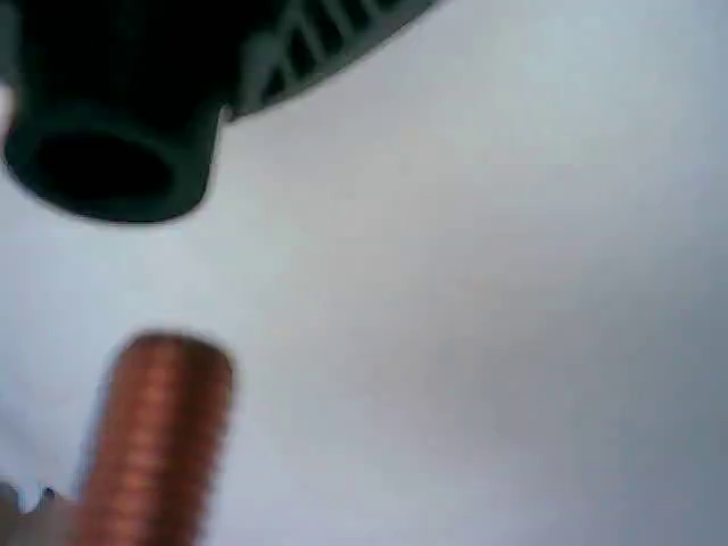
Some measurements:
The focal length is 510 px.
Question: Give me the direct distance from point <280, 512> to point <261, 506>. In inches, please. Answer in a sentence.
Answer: distance from point <280, 512> to point <261, 506> is roughly 0.3 inches

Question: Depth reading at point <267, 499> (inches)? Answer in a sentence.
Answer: The camera is separated from point <267, 499> by 7.5 inches.

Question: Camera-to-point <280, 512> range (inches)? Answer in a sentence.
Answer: From the viewpoint of this photo, point <280, 512> is 7.5 inches away.

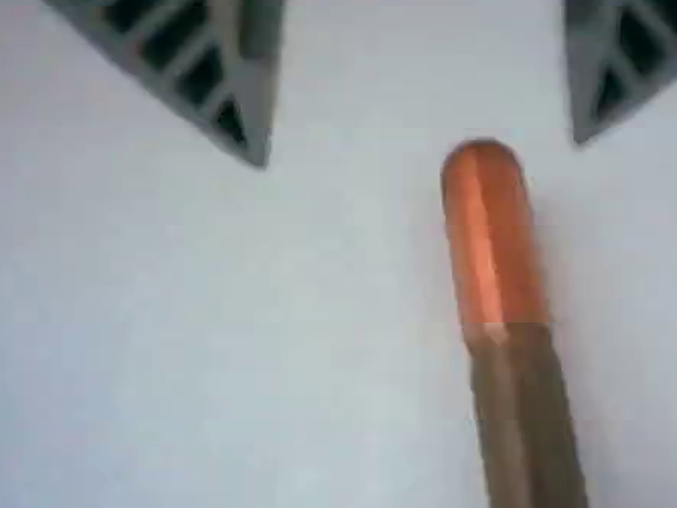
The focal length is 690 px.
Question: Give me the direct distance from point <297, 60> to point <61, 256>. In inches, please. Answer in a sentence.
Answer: distance from point <297, 60> to point <61, 256> is roughly 3.4 inches

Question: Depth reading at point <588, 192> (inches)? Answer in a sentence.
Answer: The camera is separated from point <588, 192> by 7.4 inches.

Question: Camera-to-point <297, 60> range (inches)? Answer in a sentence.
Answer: From the viewpoint of this photo, point <297, 60> is 6.7 inches away.

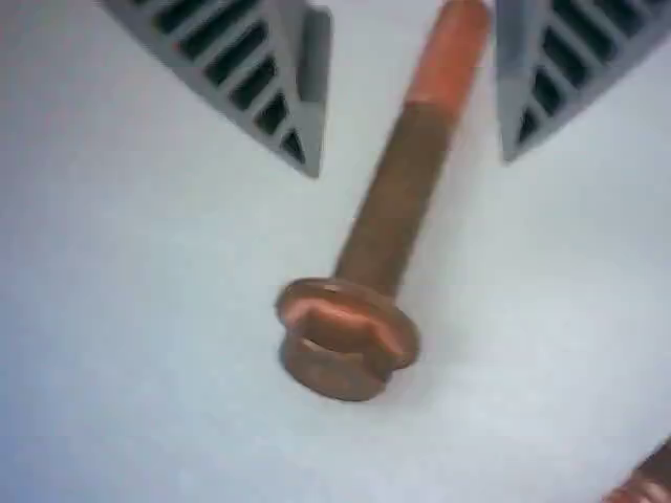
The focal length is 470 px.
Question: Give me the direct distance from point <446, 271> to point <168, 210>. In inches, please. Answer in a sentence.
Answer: distance from point <446, 271> to point <168, 210> is roughly 4.4 inches

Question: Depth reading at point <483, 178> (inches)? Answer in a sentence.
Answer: The camera is separated from point <483, 178> by 7.1 inches.

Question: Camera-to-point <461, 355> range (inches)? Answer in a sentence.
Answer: From the viewpoint of this photo, point <461, 355> is 8.4 inches away.

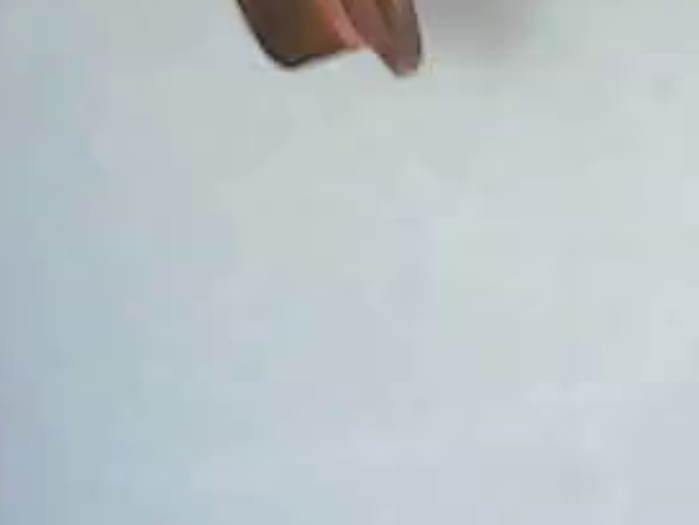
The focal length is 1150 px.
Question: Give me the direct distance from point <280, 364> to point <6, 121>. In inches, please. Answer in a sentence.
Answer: distance from point <280, 364> to point <6, 121> is roughly 2.8 inches

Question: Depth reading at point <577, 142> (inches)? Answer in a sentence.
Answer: The camera is separated from point <577, 142> by 7.7 inches.

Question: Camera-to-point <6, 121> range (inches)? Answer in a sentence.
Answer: From the viewpoint of this photo, point <6, 121> is 8.4 inches away.

